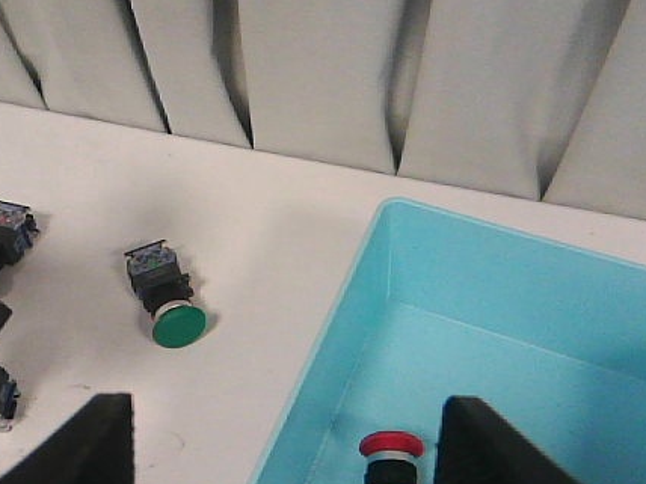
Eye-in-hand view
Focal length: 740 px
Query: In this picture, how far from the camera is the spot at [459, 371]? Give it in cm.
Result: About 50.3cm.
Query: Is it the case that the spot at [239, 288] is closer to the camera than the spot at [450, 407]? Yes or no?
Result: no
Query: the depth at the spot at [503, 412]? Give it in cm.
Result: The spot at [503, 412] sits about 48.6cm away.
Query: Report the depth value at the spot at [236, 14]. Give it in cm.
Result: 53.4cm.
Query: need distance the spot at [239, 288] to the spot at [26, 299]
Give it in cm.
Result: Somewhere around 15.7cm.
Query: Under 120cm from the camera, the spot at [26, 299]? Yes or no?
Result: yes
